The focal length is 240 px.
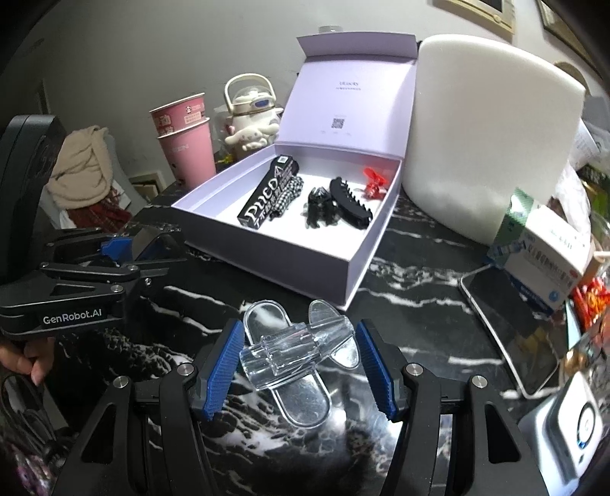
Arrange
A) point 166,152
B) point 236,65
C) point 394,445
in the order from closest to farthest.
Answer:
point 394,445 < point 166,152 < point 236,65

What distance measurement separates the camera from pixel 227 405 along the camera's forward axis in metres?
0.14

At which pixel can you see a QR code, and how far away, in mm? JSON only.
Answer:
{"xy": [337, 123], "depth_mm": 325}

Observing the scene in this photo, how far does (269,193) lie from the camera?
28.2 centimetres

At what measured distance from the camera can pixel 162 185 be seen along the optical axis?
35.59 inches

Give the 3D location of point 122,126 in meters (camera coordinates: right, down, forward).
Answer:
(-0.827, -0.622, 0.718)

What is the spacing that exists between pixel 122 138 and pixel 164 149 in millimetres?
915

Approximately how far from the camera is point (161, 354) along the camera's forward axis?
0.574 feet

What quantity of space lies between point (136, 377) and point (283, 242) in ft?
0.60

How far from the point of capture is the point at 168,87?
56.7cm

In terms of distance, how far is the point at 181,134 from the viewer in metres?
0.26

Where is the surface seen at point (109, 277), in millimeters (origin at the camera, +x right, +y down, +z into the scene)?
(-103, 9, 96)

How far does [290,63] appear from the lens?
0.46 meters

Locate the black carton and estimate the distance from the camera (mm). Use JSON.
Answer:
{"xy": [267, 198], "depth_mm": 278}

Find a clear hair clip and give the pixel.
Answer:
[296,349]

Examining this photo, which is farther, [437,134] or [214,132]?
[214,132]

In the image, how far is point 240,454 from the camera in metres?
0.12

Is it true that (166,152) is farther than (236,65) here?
No

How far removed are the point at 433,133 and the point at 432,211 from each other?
0.348 ft

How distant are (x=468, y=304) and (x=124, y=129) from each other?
1.29m
